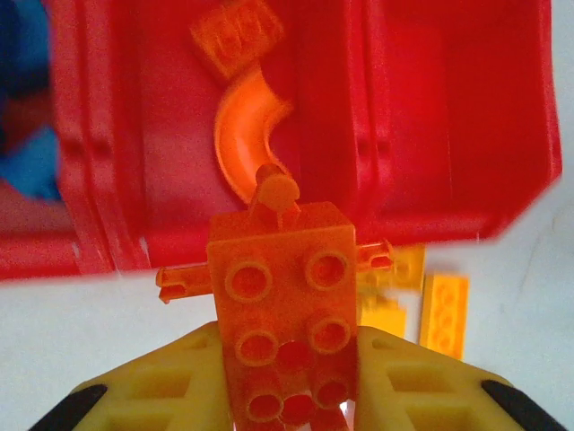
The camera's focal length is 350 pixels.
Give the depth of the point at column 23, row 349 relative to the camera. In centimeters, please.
19.3 cm
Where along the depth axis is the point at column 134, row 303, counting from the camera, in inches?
8.2 in
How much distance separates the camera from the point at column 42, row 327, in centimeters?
19.6 cm
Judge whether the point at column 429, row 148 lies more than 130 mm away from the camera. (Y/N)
Y
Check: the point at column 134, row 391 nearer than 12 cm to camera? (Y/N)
Y
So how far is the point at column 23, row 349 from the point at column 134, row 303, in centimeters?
6.1 cm
